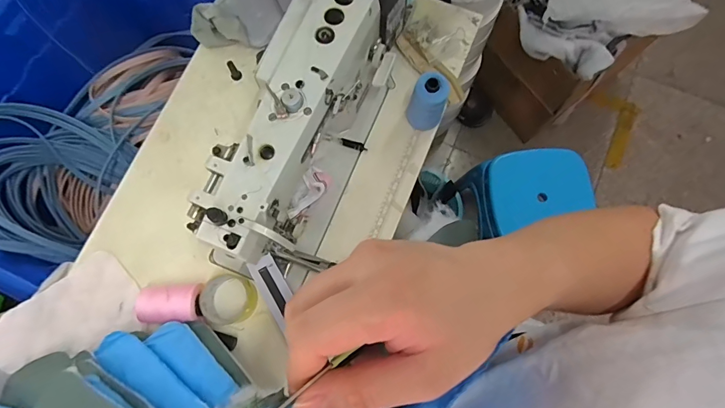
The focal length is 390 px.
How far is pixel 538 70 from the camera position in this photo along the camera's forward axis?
1176 mm

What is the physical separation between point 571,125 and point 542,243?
1.371m

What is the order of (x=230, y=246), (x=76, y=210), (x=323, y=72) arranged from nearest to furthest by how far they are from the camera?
(x=230, y=246), (x=323, y=72), (x=76, y=210)

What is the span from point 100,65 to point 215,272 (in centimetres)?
89.1

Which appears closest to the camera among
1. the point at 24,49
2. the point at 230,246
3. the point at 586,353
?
the point at 586,353

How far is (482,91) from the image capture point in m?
1.443

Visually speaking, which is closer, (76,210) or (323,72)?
(323,72)

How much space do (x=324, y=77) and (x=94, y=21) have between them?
3.253 feet

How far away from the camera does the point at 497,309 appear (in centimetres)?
22.5

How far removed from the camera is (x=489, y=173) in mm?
1035

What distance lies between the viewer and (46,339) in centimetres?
65.3

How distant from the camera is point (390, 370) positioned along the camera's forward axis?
191 millimetres

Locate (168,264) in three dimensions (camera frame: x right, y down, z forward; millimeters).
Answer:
(-362, 114, 730)

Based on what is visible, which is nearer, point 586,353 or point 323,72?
point 586,353

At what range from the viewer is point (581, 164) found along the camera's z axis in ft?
3.340

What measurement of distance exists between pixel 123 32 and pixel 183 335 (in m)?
1.045

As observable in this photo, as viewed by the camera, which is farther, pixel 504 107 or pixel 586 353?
pixel 504 107

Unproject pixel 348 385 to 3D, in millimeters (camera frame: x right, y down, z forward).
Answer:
(-7, 89, 189)

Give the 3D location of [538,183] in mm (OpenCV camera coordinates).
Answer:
(455, -51, 1021)

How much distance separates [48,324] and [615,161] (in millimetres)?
1662

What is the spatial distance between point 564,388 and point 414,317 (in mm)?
138

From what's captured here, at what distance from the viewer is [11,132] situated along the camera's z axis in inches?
41.85

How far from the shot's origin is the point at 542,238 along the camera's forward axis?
0.861 feet
